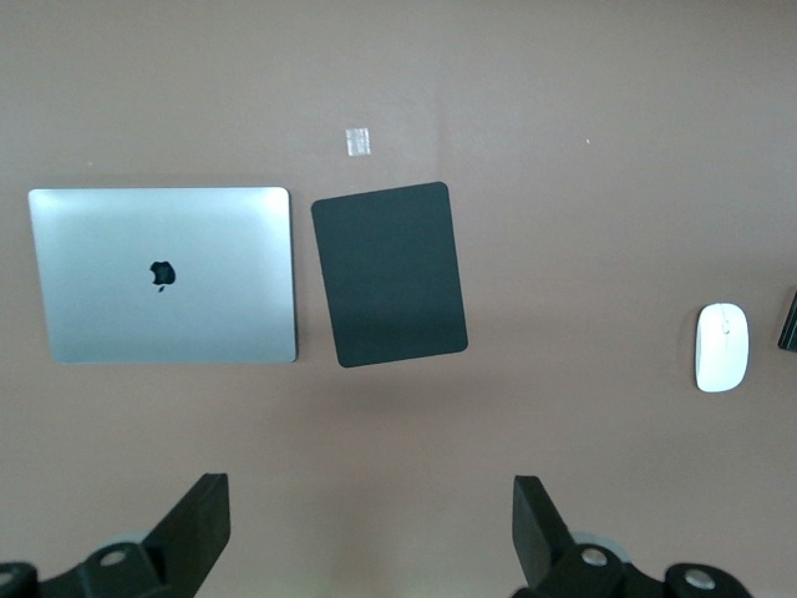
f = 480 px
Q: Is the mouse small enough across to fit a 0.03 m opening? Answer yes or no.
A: no
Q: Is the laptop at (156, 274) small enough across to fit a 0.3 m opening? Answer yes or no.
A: yes
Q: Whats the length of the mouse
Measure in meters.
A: 0.113 m
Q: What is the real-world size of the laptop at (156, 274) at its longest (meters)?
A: 0.303 m
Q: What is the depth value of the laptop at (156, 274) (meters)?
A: 0.572 m
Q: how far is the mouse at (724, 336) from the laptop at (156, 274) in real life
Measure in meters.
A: 0.687 m
